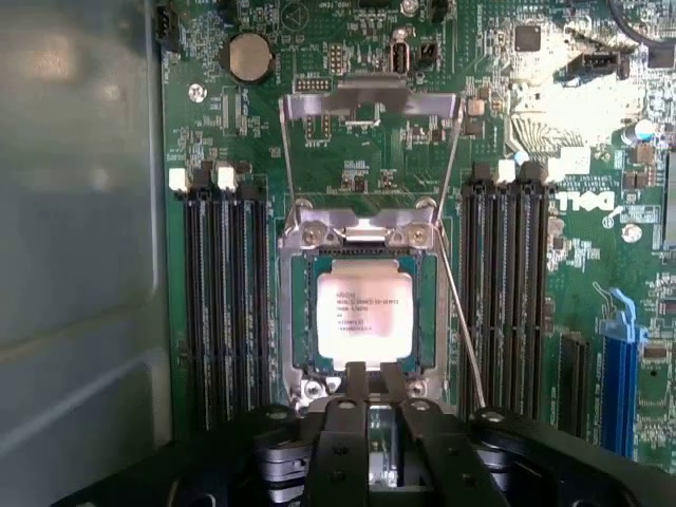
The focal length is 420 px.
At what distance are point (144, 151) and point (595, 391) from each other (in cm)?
23.0

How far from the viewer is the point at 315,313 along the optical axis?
185 mm

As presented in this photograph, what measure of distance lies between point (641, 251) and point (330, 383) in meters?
0.153

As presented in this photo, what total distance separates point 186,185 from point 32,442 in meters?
0.102

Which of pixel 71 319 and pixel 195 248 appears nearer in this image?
pixel 71 319

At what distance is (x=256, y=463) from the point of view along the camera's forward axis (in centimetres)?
9.3

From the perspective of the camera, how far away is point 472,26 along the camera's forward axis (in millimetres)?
180

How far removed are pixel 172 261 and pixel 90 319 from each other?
5.5 centimetres

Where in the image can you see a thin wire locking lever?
[464, 333]

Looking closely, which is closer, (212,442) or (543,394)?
(212,442)

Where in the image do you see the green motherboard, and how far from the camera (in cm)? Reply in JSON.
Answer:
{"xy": [359, 170], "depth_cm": 18.6}

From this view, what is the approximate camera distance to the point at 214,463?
0.274ft

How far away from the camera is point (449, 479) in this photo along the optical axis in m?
0.074

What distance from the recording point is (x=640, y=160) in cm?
18.0

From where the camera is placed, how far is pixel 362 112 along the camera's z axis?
18.4 centimetres

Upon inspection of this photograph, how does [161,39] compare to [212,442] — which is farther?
[161,39]

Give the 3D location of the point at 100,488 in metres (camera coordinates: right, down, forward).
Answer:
(-0.043, 0.042, 0.075)

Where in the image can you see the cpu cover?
(370,102)

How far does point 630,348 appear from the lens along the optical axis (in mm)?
179

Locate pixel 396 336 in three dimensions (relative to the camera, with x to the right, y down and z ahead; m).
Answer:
(0.026, 0.034, 0.184)
